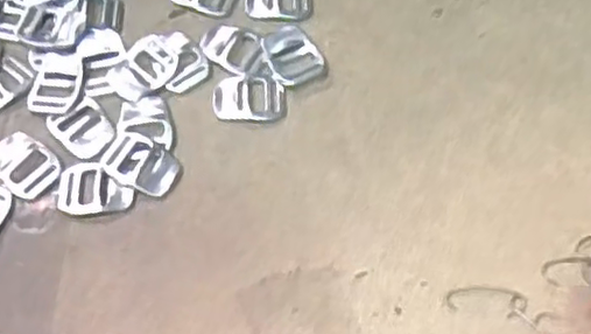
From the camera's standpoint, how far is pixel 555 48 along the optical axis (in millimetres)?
438

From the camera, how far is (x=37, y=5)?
448 millimetres

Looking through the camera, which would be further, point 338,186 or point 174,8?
point 174,8

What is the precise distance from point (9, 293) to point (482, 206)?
0.238 metres

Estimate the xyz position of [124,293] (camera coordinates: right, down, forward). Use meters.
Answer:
(-0.083, 0.061, 0.364)

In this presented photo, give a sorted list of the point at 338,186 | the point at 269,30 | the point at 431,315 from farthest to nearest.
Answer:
the point at 269,30 → the point at 338,186 → the point at 431,315

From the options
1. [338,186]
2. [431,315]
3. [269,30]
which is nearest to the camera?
[431,315]

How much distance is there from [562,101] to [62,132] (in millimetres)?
268

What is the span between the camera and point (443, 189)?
0.394 metres

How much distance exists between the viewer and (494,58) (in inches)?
17.08

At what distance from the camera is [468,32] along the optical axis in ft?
1.459

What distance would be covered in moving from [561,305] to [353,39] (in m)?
0.183

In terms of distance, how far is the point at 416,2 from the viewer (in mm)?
456

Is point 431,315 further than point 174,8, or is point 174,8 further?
point 174,8

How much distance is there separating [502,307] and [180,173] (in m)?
0.172

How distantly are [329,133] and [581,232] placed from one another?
0.135 m

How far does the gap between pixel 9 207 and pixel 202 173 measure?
0.330ft

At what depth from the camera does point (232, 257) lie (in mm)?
374

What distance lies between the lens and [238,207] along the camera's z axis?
1.275 ft

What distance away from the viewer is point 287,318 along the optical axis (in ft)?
1.175

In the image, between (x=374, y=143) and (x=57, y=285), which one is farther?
(x=374, y=143)

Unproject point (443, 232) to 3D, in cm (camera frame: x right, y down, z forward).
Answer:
(7.3, 3.3, 38.2)

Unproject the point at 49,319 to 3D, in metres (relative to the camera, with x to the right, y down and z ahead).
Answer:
(-0.118, 0.073, 0.359)
